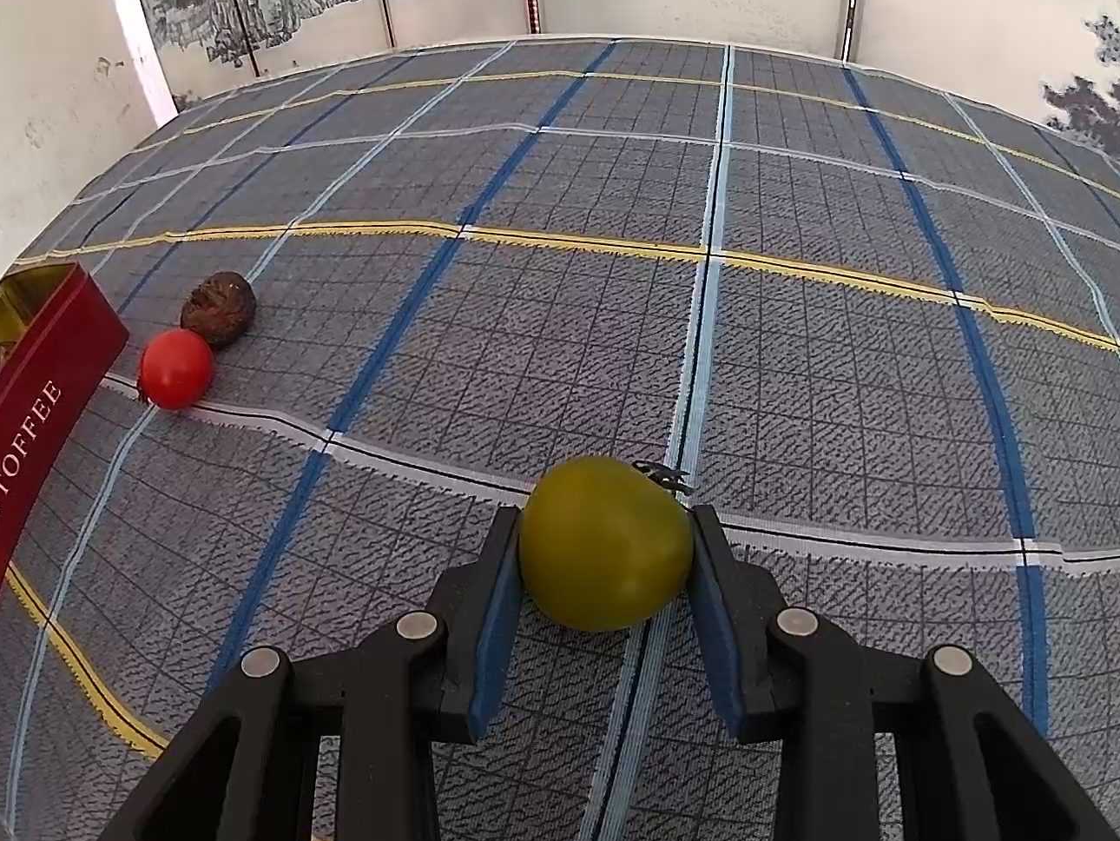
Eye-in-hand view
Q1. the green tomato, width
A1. 33mm wide.

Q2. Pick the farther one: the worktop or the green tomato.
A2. The worktop is further.

